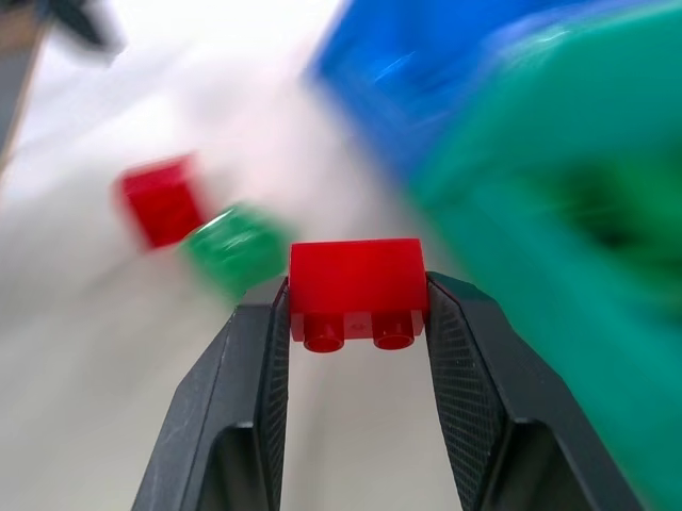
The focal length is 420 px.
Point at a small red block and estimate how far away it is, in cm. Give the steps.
Position in the image: (356, 290)
Endpoints: (356, 241), (360, 339)
Size in the image = √((360 − 356)² + (339 − 241)²) = 98 px
True size ≈ 2.4 cm
Depth = focal length × true size ÷ size in the image = 420 × 2.4 ÷ 98 = 10.3 cm
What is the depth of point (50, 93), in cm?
33.0
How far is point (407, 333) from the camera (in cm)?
9.3
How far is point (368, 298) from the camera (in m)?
0.09
